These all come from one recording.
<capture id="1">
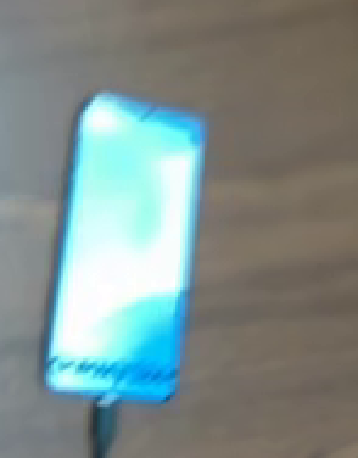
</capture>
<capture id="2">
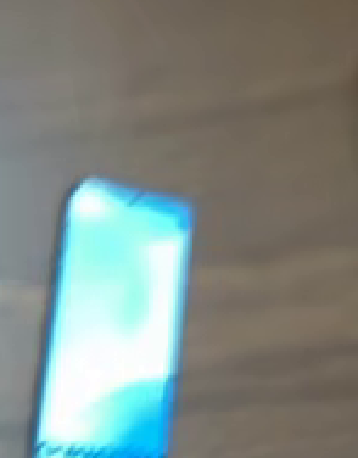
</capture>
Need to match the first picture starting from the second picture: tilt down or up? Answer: down
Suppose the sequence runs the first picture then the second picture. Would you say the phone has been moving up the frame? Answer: no
